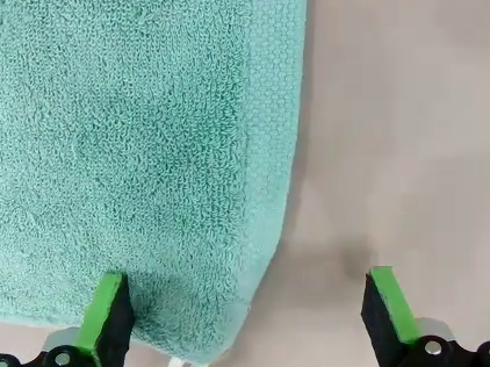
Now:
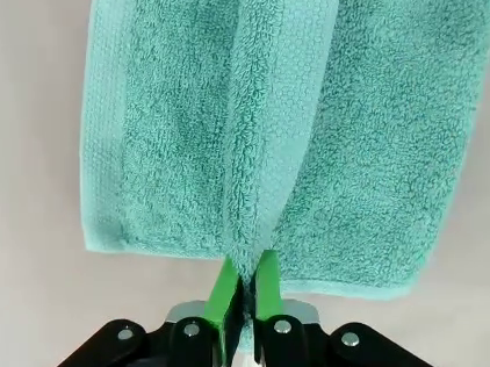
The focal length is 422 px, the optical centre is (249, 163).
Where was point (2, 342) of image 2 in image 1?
out of view
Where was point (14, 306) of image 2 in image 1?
out of view
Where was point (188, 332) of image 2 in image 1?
on the gripper
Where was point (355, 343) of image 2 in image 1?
on the gripper
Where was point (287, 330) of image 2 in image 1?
on the gripper
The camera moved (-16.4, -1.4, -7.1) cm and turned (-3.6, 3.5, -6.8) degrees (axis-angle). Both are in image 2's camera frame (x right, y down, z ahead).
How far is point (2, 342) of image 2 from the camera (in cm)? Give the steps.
Same point in image 1: out of view, so can't triangulate
Estimated depth ~ 21.4 cm
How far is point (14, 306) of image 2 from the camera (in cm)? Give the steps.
Same point in image 1: out of view, so can't triangulate
Estimated depth ~ 20.5 cm
